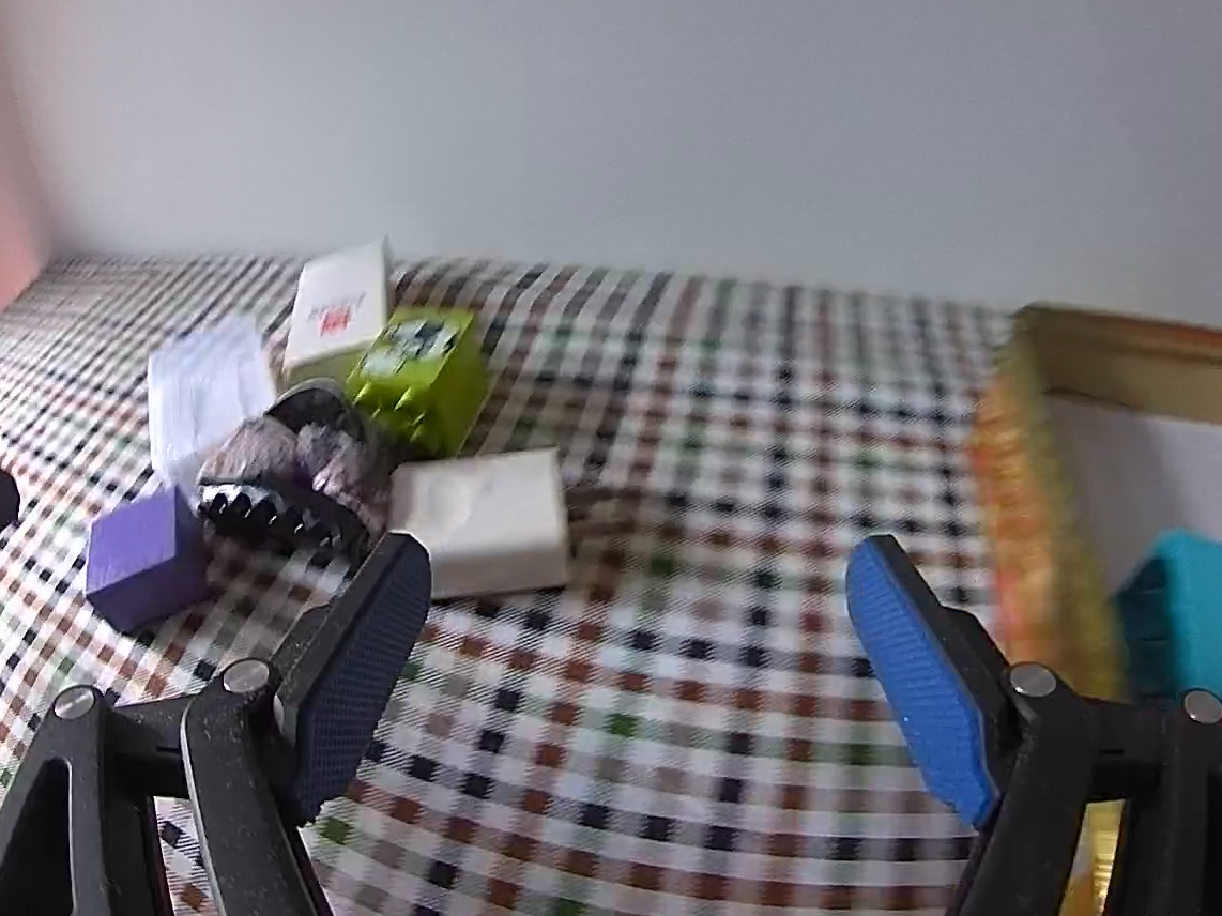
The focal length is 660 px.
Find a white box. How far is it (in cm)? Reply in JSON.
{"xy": [490, 522], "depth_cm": 16.4}
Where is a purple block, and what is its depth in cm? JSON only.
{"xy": [144, 567], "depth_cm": 14.7}
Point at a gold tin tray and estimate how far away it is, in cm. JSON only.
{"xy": [1040, 487], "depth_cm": 13.3}
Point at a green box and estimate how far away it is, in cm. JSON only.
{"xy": [415, 377], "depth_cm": 19.7}
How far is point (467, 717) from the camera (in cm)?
14.1
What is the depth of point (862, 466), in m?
0.201
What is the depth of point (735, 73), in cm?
23.2
